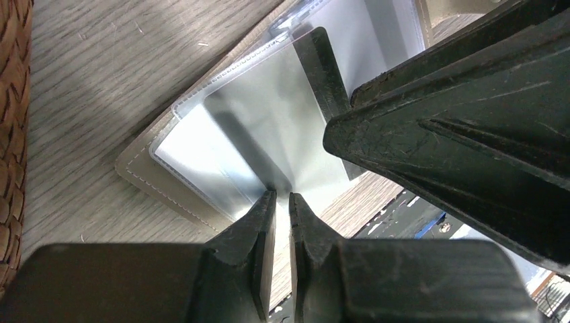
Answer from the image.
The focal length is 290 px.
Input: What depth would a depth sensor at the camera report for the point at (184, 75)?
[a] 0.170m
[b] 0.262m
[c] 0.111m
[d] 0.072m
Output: c
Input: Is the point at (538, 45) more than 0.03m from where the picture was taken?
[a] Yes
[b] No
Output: a
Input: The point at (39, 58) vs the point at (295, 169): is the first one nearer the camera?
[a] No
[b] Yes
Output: b
